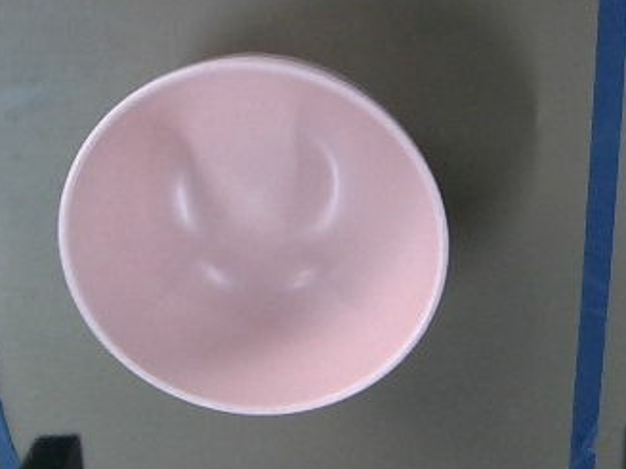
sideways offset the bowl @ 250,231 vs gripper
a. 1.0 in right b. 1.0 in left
b
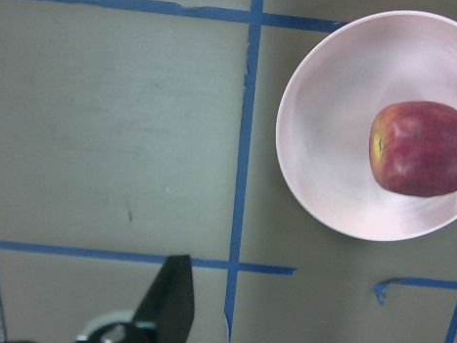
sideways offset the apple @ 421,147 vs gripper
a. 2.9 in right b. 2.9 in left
a
